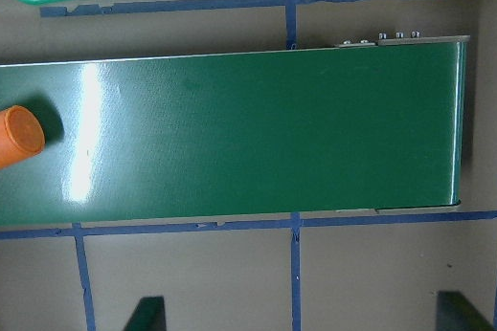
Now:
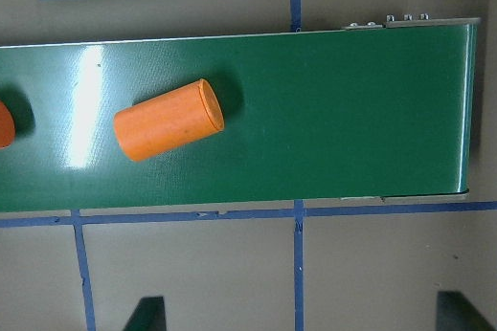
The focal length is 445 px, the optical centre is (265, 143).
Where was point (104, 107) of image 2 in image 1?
[105, 123]
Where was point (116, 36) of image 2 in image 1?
[116, 54]
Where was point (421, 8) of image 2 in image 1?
[413, 23]
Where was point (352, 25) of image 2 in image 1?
[345, 43]
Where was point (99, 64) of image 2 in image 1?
[99, 82]
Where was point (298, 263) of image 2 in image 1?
[295, 272]
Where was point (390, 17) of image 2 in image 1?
[382, 35]
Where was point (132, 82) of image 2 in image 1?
[134, 100]
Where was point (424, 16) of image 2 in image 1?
[415, 34]
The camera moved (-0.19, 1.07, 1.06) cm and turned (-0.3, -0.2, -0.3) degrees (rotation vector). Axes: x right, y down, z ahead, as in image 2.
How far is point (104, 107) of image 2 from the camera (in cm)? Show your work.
Same point in image 1: (105, 123)
Lens distortion: small
Corrected for the turn = (105, 123) rotated by (0.3, 0.2, 0.3) degrees = (107, 120)
Disparity in y = 120 - 107 = 13 px
Pixels from centre = 120 - 143 = -23 px
Depth = (focal length * move down - pixels from centre * move ahead) / disparity = (445 * 1.07 - (-23) * 1.06) / 13 = (476.15 - (-24.38)) / 13 = 500.53 / 13 = 38.5 cm
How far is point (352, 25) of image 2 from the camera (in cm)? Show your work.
Same point in image 1: (345, 43)
Lens distortion: small
Corrected for the turn = (345, 43) rotated by (0.3, 0.2, 0.3) degrees = (347, 41)
Disparity in y = 41 - 25 = 16 px
Pixels from centre = 41 - 143 = -102 px
Depth = (focal length * move down - pixels from centre * move ahead) / disparity = (445 * 1.07 - (-102) * 1.06) / 16 = (476.15 - (-108.12)) / 16 = 584.27 / 16 = 36.5 cm
